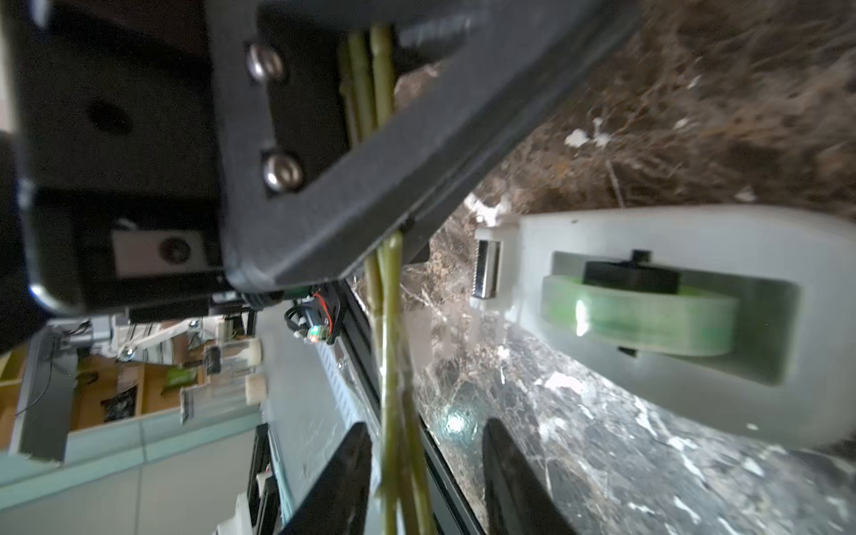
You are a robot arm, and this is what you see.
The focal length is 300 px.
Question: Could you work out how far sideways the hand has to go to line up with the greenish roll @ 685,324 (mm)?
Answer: Right 64 mm

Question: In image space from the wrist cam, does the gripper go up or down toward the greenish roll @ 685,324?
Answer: Up

